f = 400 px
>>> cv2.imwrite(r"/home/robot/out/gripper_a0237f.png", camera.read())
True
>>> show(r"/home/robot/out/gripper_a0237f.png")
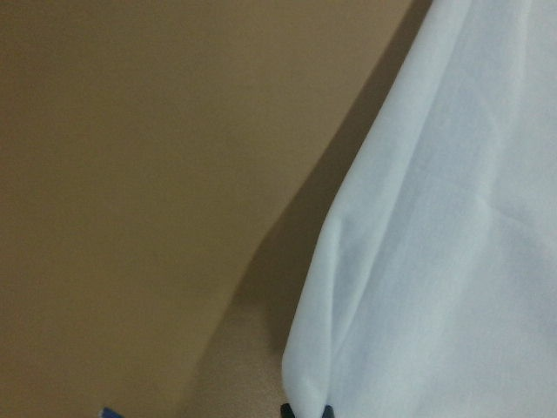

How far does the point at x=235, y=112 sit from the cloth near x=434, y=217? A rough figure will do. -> 4 in
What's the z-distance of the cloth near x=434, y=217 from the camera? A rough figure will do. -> 7 in
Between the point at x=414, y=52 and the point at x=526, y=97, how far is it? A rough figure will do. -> 2 in
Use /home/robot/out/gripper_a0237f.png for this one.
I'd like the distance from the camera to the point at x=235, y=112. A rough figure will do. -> 7 in
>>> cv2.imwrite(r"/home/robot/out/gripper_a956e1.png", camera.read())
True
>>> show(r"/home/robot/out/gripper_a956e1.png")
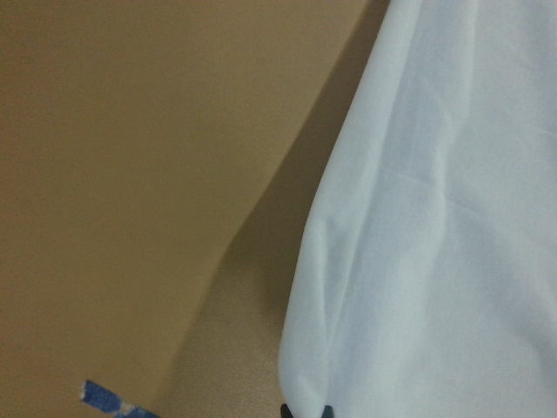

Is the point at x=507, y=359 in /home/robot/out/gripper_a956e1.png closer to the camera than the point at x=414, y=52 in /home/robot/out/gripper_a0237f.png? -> nope
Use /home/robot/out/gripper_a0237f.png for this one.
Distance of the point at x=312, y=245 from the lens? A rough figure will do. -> 7 in
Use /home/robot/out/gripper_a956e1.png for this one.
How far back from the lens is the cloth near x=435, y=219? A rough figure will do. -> 8 in
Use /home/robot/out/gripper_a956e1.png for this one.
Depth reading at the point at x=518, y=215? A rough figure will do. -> 8 in
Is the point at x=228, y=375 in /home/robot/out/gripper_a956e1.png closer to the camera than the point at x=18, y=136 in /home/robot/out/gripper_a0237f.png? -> nope
